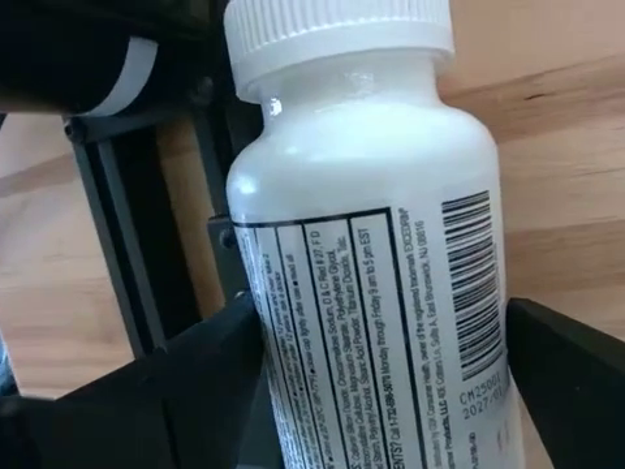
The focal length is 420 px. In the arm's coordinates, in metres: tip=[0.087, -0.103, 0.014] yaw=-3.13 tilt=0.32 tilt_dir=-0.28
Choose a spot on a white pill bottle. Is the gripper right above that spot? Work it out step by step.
White pill bottle: pixel (363, 248)
Going straight down, the gripper lands at: (386, 312)
Offset right in the picture ≈ 0.001 m
Offset up in the picture ≈ 0.025 m
Picture right, in the arm's axes = (cos(yaw), sin(yaw)) = (cos(-3.13), sin(-3.13)) = (-1.000, -0.012)
Picture up, in the arm's axes = (-sin(yaw), cos(yaw)) = (0.012, -1.000)
Move = offset right * picture right + offset up * picture up = 0.001 * (-1.000, -0.012) + 0.025 * (0.012, -1.000) = (-0.001, -0.025) m
Target = tip + move = (0.087, -0.103) + (-0.001, -0.025) = (0.086, -0.128) m
Distance to move = sqrt((-0.001)^2 + (-0.025)^2) = 0.025 m
Lined up (within 0.02 m)? 0.025 >= 0.02, so no
